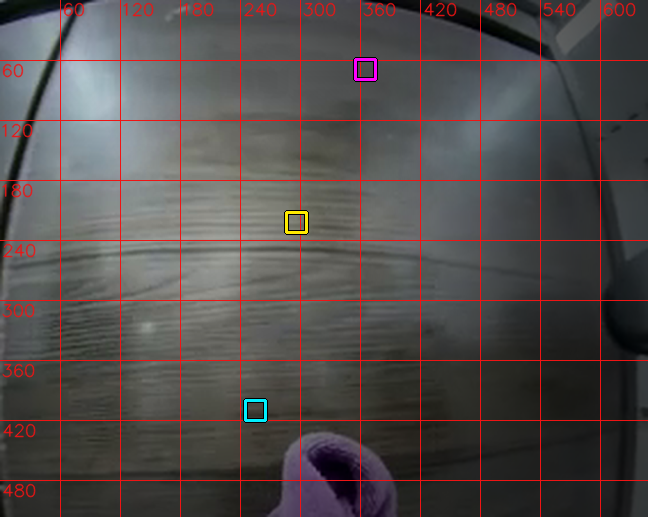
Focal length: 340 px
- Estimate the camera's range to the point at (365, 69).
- That's 222 mm.
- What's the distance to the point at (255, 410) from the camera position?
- It's 138 mm away.
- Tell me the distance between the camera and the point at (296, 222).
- The depth is 174 mm.
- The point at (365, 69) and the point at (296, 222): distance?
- Around 119 mm.
